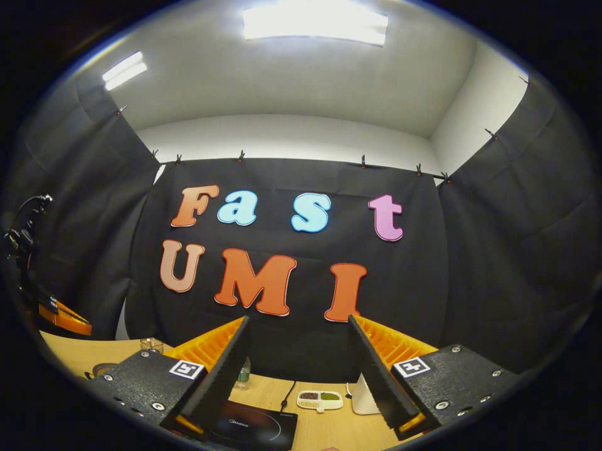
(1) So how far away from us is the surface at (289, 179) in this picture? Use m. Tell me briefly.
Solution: 0.973 m from the camera.
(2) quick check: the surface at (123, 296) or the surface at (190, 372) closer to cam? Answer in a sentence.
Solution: That would be the surface at (190, 372).
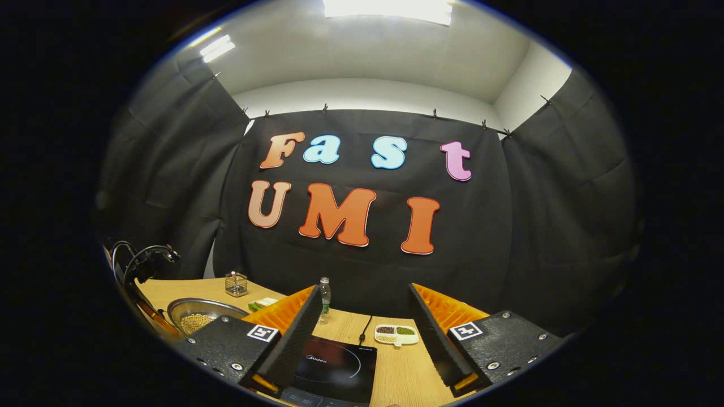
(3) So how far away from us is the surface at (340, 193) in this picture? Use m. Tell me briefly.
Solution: 0.845 m from the camera.
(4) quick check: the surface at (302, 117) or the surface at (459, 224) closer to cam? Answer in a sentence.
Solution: That would be the surface at (459, 224).
